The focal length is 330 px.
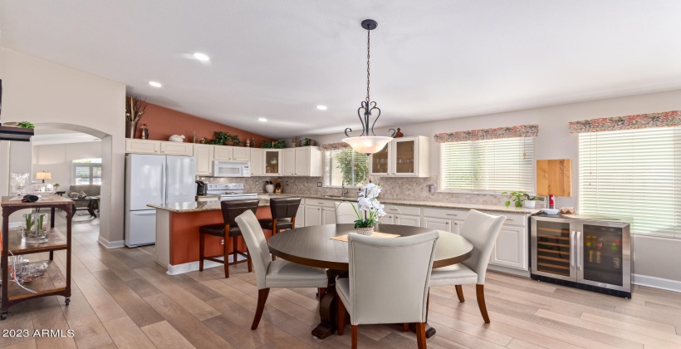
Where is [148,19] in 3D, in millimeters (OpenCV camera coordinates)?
(-1815, -1462, 3133)

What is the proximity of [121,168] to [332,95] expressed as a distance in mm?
3674

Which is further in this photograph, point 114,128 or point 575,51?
point 114,128

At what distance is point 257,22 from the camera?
289 centimetres

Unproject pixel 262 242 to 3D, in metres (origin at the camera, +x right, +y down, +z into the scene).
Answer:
(-0.62, 0.54, 2.66)

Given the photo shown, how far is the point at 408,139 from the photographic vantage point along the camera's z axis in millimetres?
5230

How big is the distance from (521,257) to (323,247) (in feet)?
9.05

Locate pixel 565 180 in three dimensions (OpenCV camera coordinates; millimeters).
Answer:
(2715, 75, 3996)

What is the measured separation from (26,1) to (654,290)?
22.4ft

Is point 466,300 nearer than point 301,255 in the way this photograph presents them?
No

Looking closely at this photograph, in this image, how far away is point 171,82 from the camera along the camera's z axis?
4.82 meters

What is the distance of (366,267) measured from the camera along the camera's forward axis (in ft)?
6.13

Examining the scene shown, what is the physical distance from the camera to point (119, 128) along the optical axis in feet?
17.5

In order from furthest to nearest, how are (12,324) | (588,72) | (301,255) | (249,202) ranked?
(249,202) → (588,72) → (12,324) → (301,255)

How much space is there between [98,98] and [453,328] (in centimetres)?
577

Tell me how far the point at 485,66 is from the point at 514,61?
0.25 m

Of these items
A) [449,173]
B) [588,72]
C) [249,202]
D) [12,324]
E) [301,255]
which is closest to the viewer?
[301,255]

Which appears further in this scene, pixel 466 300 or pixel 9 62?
pixel 9 62

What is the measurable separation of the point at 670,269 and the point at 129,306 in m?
5.34

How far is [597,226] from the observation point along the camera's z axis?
11.3 ft

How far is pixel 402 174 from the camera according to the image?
532cm

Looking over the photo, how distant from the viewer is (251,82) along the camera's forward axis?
14.3 ft

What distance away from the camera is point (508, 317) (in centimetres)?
278
